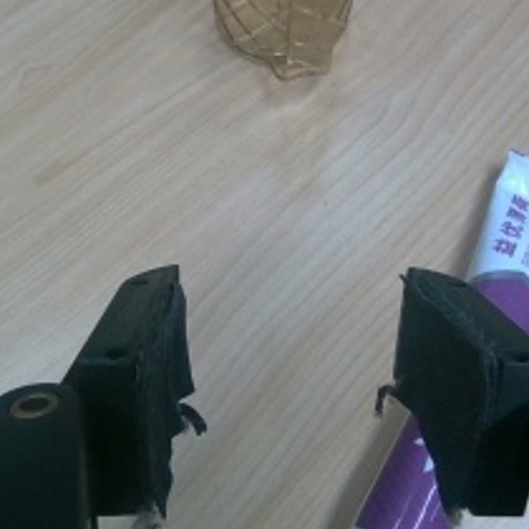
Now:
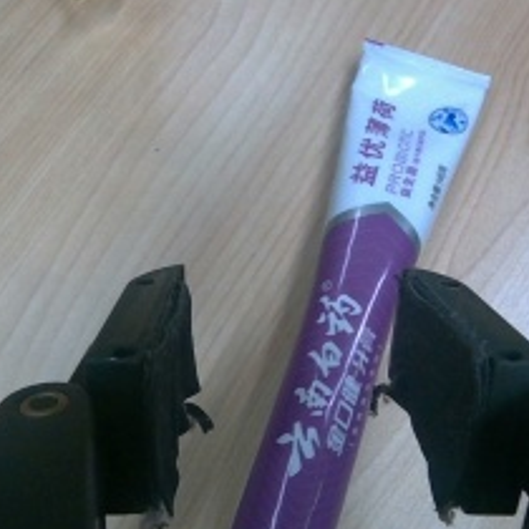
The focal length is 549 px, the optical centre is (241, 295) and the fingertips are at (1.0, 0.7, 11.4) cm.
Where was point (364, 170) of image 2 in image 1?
[504, 244]
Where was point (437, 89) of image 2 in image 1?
out of view
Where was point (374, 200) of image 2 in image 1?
[512, 268]
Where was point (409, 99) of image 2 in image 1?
out of view
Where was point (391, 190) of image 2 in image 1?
[526, 263]
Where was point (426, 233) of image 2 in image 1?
out of view
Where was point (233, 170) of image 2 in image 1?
[386, 229]
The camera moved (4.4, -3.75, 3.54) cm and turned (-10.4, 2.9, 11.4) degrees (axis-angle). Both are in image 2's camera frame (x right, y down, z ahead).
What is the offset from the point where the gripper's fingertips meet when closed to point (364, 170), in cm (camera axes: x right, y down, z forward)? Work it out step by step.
Match in image 1: (504, 244)
Lens distortion: small
Corrected for the turn = (504, 244) rotated by (10.4, -2.9, -11.4) degrees = (456, 93)
Shift in x = 456 − 364 = 92 px
Pixels from centre = 456 − 241 = 215 px
Depth = (focal length × move right − pixels from centre × move ahead) ÷ shift = (549 × 4.4 − 215 × 3.54) ÷ 92 = (2415.6 − 761.1) ÷ 92 = 1654.5 ÷ 92 = 18.0 cm
Right of the camera = (x − centre x) × depth ÷ focal length = (364 − 241) × 18.0 ÷ 549 = 4.0 cm
Down from the camera = (y − centre y) × depth ÷ focal length = (170 − 295) × 18.0 ÷ 549 = -4.1 cm
Offset = (right, down, depth) − fingertips = (4.0, -4.1, 18.0) − (1.0, 0.7, 11.4) = (3.0, -4.8, 6.6) cm
Would the fingertips close on that exact spot? no
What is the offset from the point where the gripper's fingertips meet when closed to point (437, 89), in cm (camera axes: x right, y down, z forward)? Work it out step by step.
Match in image 1: out of view, so can't triangulate
Depth by eye ≈ 19.0 cm
Right of the camera = (x − centre x) × depth ÷ focal length = (437 − 241) × 19.0 ÷ 549 = 6.8 cm
Down from the camera = (y − centre y) × depth ÷ focal length = (89 − 295) × 19.0 ÷ 549 = -7.1 cm
Offset = (right, down, depth) − fingertips = (6.8, -7.1, 19.0) − (1.0, 0.7, 11.4) = (5.8, -7.8, 7.6) cm
Would the fingertips close on that exact spot? no
